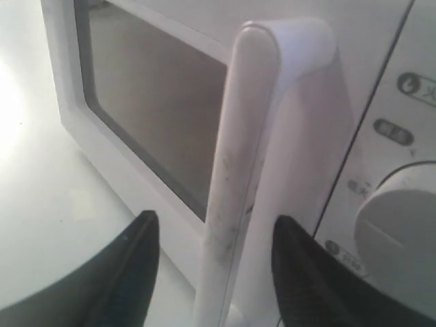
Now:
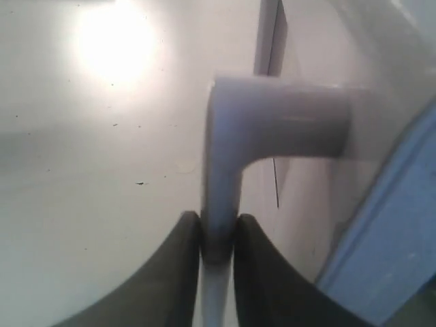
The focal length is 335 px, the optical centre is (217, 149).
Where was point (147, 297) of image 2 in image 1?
on the gripper
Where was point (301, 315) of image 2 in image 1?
on the gripper
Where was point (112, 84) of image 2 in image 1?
out of view
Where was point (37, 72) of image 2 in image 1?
out of view
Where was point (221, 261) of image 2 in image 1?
moved
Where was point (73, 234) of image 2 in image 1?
out of view
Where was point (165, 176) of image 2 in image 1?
out of view
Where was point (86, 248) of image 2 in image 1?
out of view
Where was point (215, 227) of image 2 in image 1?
moved
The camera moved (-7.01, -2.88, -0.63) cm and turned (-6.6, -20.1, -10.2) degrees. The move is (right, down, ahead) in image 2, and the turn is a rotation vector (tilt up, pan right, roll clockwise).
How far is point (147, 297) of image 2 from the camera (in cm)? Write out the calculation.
In image 1: it moves with the camera, so can't triangulate
Depth by eye ~ 6.7 cm
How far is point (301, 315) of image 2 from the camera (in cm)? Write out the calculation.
In image 1: it moves with the camera, so can't triangulate
Depth by eye ~ 6.3 cm
